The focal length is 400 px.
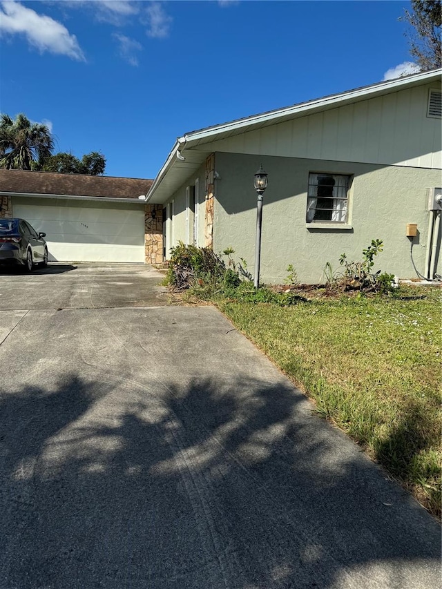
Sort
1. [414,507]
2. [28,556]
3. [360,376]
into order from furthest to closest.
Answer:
[360,376], [414,507], [28,556]

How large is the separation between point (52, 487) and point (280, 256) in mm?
7206

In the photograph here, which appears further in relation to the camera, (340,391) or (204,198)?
(204,198)

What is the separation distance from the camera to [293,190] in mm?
8719

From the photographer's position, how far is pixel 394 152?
30.1 ft

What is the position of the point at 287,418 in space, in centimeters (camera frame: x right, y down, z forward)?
(52, 96, 309)

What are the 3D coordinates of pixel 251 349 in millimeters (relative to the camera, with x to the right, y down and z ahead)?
(346, 636, 4586)

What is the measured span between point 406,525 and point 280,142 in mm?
7838

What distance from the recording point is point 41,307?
6.31 m

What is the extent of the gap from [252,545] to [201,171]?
891 centimetres

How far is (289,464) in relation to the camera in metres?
2.51

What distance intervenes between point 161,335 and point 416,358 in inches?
115

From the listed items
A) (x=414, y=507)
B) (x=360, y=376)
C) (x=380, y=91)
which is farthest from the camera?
(x=380, y=91)

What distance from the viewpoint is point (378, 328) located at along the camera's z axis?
528 centimetres

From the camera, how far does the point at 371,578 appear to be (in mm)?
1726

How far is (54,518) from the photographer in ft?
6.57

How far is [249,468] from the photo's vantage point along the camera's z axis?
246cm

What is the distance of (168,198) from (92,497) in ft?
46.1

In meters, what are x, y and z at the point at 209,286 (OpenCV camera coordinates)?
(-0.21, -0.16, 7.51)

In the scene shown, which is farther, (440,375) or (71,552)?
(440,375)

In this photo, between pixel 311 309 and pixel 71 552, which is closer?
pixel 71 552

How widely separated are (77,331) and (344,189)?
6904 millimetres

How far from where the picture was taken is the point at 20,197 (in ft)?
49.9
